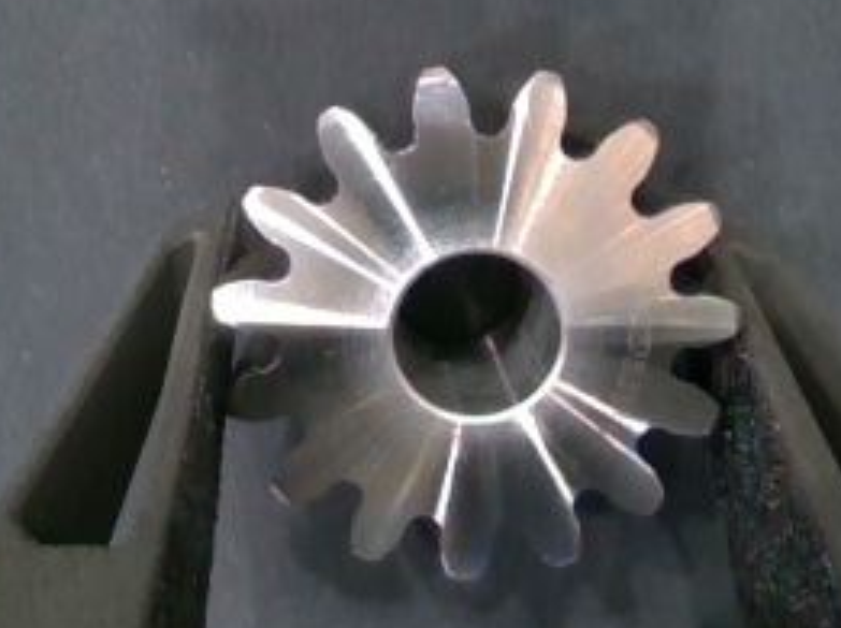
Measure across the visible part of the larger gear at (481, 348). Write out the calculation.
Real size ≈ 4.9 cm
Opposite edges: (425, 72), (520, 533)
Size in pixels = sqrt((520 - 425)^2 + (533 - 72)^2) = 471 px
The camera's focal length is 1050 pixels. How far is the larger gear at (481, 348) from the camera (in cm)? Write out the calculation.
Depth = focal length * real size / size in pixels = 1050 * 4.9 / 471 = 10.9 cm
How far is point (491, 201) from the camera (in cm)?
10.5
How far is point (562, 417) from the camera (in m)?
0.10
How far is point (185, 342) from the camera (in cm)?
9.5
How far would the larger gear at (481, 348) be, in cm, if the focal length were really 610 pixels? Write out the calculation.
Depth = focal length * real size / size in pixels = 610 * 4.9 / 471 = 6.3 cm
